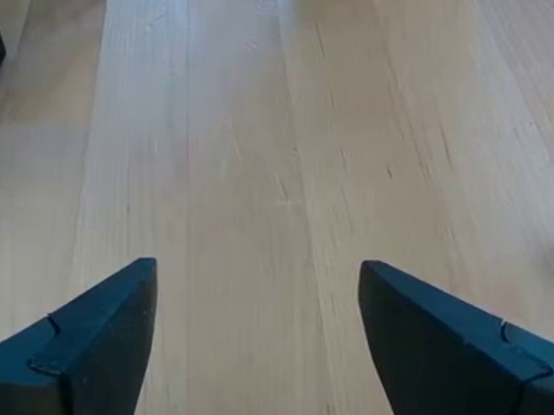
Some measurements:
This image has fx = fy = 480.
> What is the depth value of the surface at (373, 392)?
About 0.158 m
> What is the depth value of the surface at (474, 367)?
About 0.070 m
> What is the depth value of the surface at (158, 104)?
About 0.218 m
> What is the depth value of the surface at (485, 84)?
About 0.216 m
> What is the depth value of the surface at (299, 214)?
About 0.188 m
> What is the depth value of the surface at (145, 386)?
About 0.158 m
> So is the surface at (259, 214) further from the camera than 0.29 m, would you say? Answer yes or no.
No
